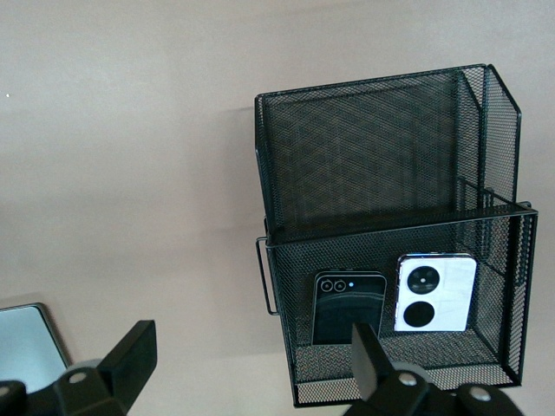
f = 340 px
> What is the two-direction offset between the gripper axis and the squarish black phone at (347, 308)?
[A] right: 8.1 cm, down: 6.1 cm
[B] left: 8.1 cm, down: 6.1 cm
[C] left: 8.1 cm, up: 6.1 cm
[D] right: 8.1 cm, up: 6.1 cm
[A]
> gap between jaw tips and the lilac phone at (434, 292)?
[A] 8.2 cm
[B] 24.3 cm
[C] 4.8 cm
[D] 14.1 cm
[B]
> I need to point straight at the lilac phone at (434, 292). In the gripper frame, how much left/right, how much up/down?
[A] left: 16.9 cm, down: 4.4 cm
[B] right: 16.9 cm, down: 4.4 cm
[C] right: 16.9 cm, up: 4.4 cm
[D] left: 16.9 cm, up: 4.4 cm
[B]
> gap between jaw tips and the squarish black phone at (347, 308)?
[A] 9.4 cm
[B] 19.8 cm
[B]
